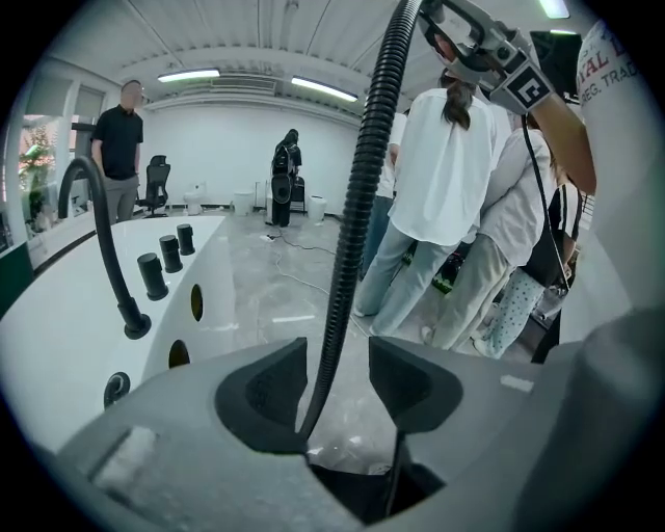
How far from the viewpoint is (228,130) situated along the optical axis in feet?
7.83

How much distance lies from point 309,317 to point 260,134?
3.87 metres

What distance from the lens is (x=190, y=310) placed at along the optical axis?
30.4 centimetres

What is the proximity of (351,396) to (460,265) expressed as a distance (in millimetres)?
1786

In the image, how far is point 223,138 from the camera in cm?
244.6

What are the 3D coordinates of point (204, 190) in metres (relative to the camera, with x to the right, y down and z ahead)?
(-2.775, -1.527, 2.638)

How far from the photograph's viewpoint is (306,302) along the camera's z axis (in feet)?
3.67

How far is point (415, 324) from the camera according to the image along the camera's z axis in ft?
3.53

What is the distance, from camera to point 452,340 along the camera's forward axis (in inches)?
28.97

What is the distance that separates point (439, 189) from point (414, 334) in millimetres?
959

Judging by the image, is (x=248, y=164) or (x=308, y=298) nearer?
(x=308, y=298)

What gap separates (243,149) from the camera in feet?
8.95

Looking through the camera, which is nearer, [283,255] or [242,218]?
[283,255]

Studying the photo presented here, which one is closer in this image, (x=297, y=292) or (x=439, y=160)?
(x=439, y=160)

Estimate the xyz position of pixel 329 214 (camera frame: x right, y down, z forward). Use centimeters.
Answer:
(-8.8, -129.5, 421.0)

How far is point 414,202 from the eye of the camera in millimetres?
537

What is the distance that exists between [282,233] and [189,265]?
2108mm
